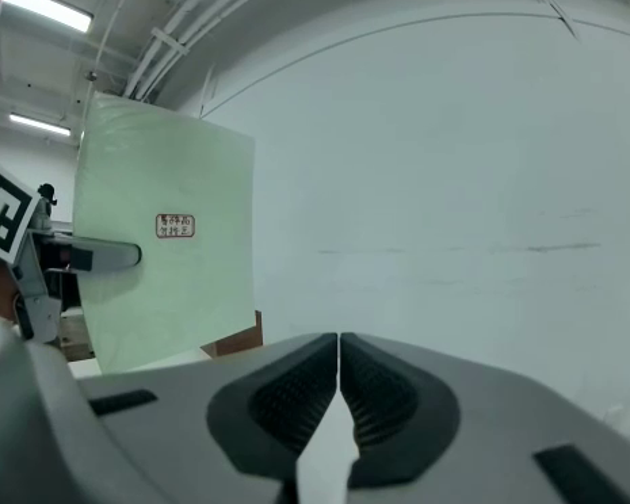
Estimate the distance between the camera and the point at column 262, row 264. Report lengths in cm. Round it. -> 98 centimeters
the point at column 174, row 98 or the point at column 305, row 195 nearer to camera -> The point at column 305, row 195
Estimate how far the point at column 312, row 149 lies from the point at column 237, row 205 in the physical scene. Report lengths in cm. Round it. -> 65 centimeters
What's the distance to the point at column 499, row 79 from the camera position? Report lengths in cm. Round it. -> 42 centimeters
